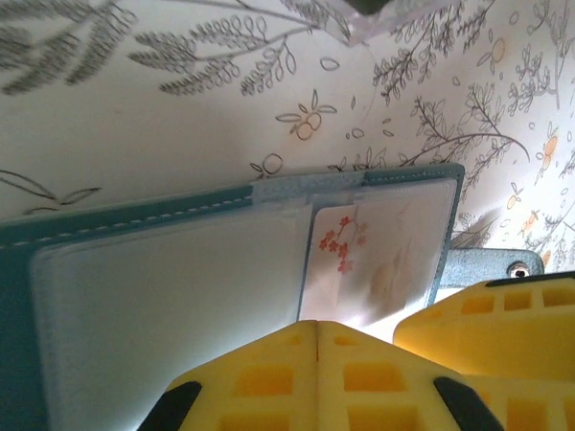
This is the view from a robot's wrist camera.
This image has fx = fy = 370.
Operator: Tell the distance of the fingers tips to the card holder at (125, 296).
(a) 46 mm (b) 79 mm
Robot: (a)
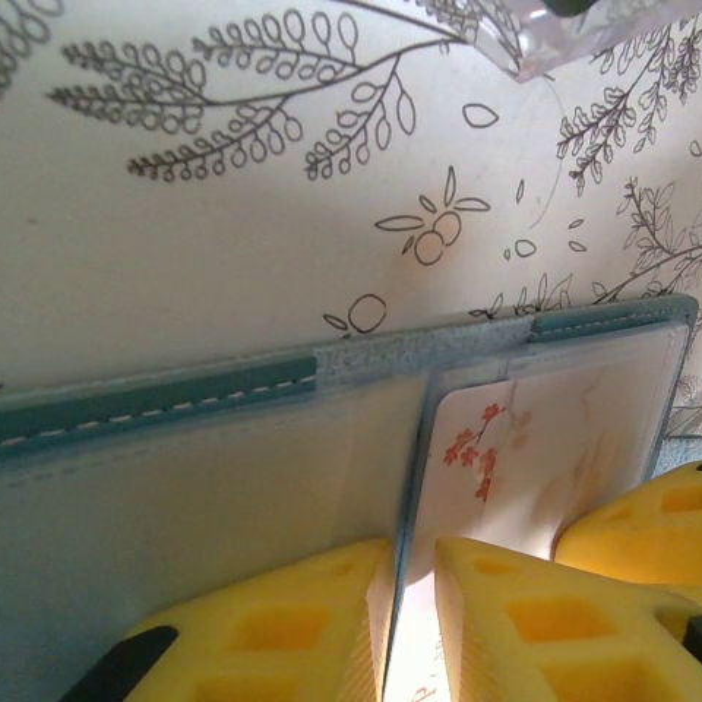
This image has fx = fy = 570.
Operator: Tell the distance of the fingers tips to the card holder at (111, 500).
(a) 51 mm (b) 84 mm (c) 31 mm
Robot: (a)
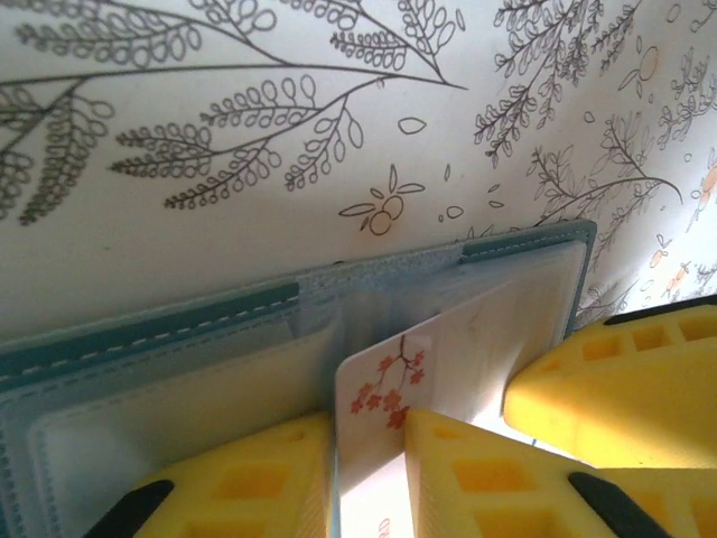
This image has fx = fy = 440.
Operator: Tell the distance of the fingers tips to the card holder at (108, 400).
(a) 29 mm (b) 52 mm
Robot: (b)
